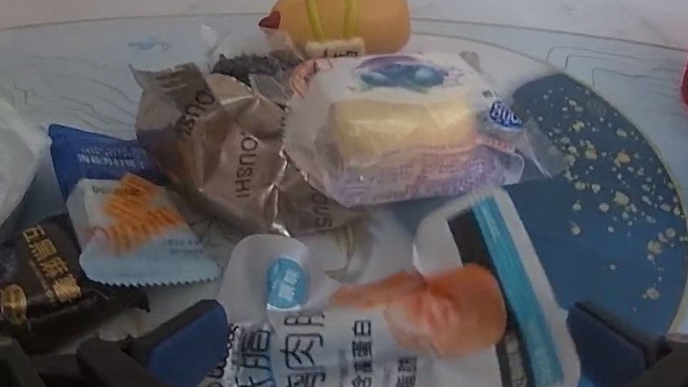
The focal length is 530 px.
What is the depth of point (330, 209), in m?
0.193
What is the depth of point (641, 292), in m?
0.176
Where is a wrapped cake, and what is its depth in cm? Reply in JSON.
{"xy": [404, 131], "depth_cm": 18.3}
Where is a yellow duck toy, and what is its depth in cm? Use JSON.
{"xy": [355, 10], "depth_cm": 24.8}
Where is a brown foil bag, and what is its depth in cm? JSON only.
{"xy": [226, 152], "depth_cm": 17.4}
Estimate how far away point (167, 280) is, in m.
0.162
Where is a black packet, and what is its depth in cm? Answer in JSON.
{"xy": [34, 295], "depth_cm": 13.2}
